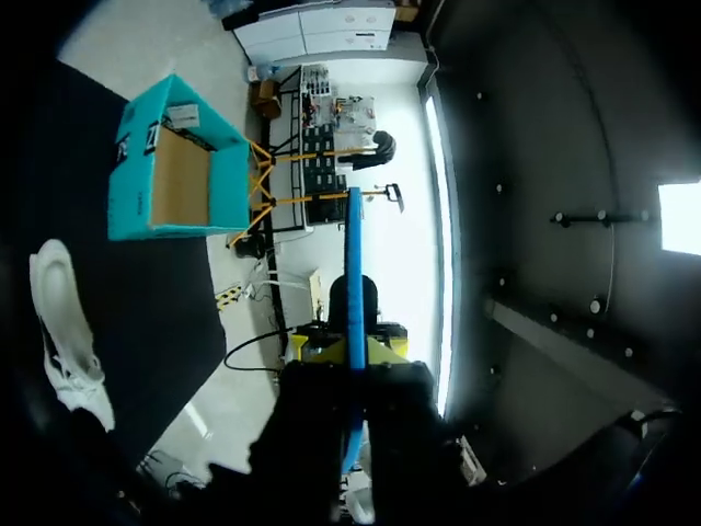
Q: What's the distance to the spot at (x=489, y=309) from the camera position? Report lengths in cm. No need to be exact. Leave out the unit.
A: 288
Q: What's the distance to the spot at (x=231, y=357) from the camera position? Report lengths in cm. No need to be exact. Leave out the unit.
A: 180
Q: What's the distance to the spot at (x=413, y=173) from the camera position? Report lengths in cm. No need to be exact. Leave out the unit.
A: 298
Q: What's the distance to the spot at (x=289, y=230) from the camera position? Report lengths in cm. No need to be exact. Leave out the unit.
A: 292
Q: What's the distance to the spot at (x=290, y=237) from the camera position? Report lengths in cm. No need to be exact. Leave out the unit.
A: 307
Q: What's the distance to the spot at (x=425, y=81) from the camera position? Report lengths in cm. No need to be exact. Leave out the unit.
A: 270
